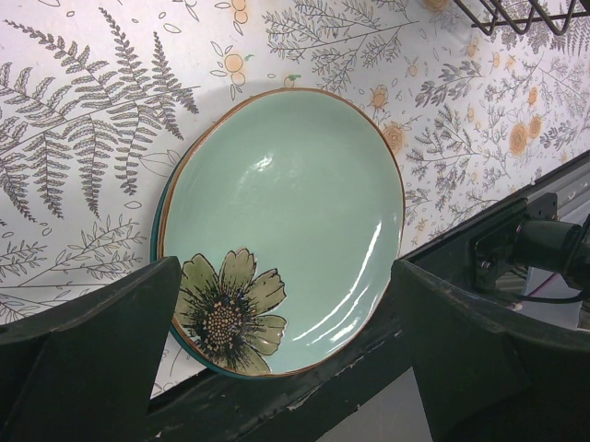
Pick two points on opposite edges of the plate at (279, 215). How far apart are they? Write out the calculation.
Real span ≈ 19.3 cm
Edge pixels: (231, 374), (322, 92)
Span in pixels = √((322 - 231)² + (374 - 92)²) = 296 px
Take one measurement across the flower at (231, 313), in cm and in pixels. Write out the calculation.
Real span ≈ 7.7 cm
Edge pixels: (222, 366), (242, 249)
Span in pixels = √((242 - 222)² + (366 - 249)²) = 119 px
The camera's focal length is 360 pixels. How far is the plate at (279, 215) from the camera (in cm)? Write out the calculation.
Distance from the camera = focal length · real span / span in pixels = 360 · 19.3 / 296 = 23.5 cm
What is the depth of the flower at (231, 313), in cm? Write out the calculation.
Distance from the camera = focal length · real span / span in pixels = 360 · 7.7 / 119 = 23.3 cm
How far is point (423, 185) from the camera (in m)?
0.354
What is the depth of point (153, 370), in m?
0.123
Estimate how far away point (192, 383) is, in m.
0.261
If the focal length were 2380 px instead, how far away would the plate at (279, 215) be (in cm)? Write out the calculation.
Distance from the camera = focal length · real span / span in pixels = 2380 · 19.3 / 296 = 155.2 cm
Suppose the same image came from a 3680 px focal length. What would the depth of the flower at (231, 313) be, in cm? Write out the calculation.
Distance from the camera = focal length · real span / span in pixels = 3680 · 7.7 / 119 = 238.1 cm
